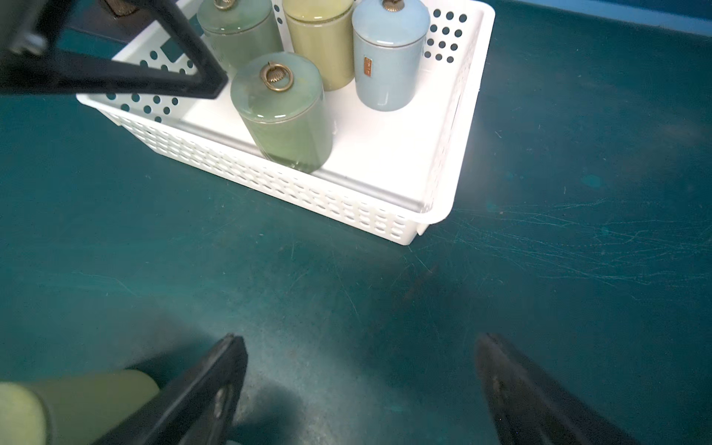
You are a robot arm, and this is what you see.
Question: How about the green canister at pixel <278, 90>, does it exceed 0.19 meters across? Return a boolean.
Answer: False

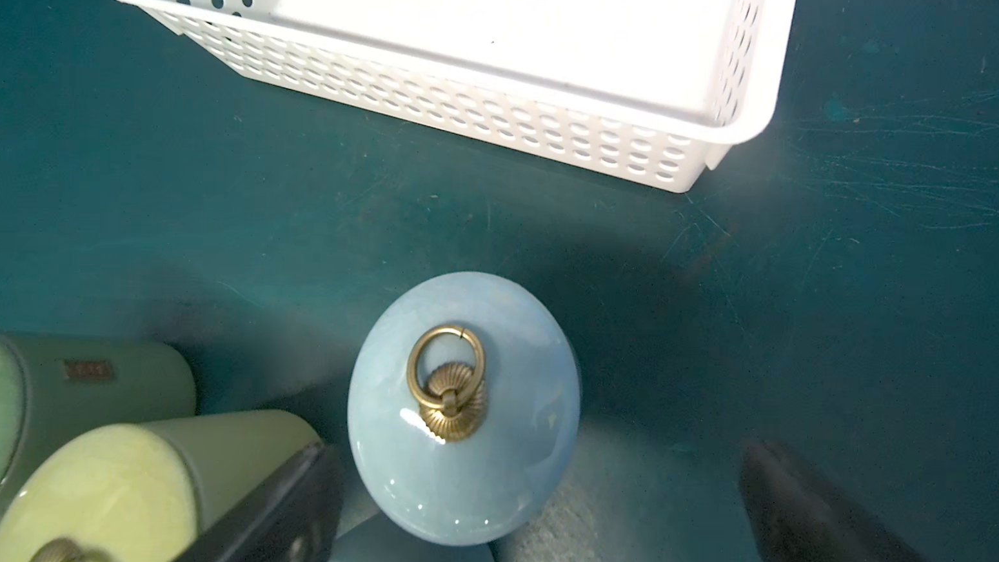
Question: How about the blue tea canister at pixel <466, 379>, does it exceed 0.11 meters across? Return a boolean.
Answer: False

